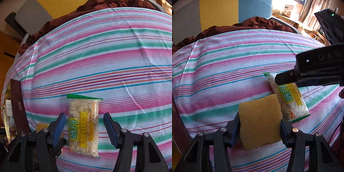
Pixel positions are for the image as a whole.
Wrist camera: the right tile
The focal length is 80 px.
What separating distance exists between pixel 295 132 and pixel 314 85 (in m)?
0.11

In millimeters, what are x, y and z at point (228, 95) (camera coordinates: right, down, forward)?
(-53, 17, 138)

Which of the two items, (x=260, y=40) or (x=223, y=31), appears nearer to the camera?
(x=260, y=40)

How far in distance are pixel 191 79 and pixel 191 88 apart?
0.03 meters

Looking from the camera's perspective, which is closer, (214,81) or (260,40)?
(214,81)

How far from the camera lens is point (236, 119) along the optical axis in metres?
0.09

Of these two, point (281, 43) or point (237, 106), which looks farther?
point (281, 43)

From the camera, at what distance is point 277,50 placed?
9.67 inches

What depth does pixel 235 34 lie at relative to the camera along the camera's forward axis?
0.28 m

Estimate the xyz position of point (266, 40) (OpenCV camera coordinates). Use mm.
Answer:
(30, -174, 272)

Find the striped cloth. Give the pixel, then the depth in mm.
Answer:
(227, 74), 165 mm

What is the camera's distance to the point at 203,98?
128 millimetres

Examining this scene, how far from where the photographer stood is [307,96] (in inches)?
6.37

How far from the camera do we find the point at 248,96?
0.473ft

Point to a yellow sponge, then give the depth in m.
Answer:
(259, 120), 0.087 m

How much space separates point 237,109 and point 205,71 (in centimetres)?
12.1

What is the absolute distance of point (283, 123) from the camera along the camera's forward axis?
0.276 ft

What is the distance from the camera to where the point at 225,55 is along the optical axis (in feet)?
0.65

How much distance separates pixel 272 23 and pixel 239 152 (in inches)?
29.14

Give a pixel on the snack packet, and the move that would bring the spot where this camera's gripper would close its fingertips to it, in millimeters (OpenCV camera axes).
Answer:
(291, 101), offset (54, -21, -3)
